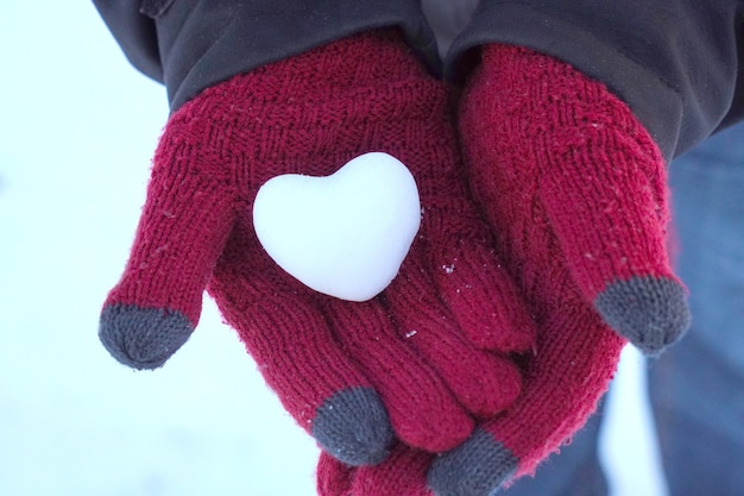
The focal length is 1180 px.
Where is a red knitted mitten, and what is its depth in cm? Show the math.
Pixel: (296, 320)
Edges: (196, 99), (471, 431)
Size in pixels = sqrt((471 - 196)^2 + (431 - 99)^2) = 431 px
True size: about 13.0 cm
Depth = focal length * true size / size in pixels = 1180 * 13.0 / 431 = 35.6 cm
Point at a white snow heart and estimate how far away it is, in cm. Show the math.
Pixel: (341, 225)
Edges: (258, 238), (420, 213)
Size in pixels = sqrt((420 - 258)^2 + (238 - 213)^2) = 164 px
True size: about 4.9 cm
Depth = focal length * true size / size in pixels = 1180 * 4.9 / 164 = 35.3 cm
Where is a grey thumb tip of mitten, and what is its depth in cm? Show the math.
Pixel: (645, 312)
Edges: (596, 299), (689, 322)
Size in pixels = sqrt((689 - 596)^2 + (322 - 299)^2) = 96 px
True size: about 2.5 cm
Depth = focal length * true size / size in pixels = 1180 * 2.5 / 96 = 30.7 cm
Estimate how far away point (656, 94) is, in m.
0.354
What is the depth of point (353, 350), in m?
0.351
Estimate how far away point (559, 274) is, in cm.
34.3
